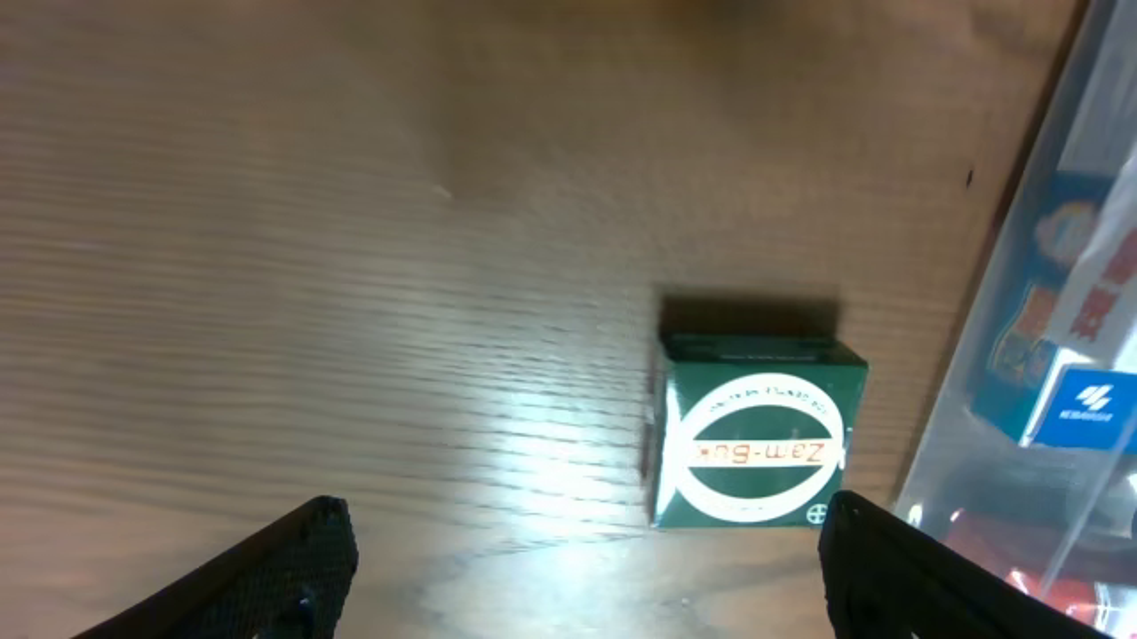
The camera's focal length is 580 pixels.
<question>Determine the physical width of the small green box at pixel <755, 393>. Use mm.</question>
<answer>Approx. 63 millimetres.</answer>
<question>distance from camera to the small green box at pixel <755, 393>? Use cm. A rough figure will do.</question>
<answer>Approx. 18 centimetres.</answer>
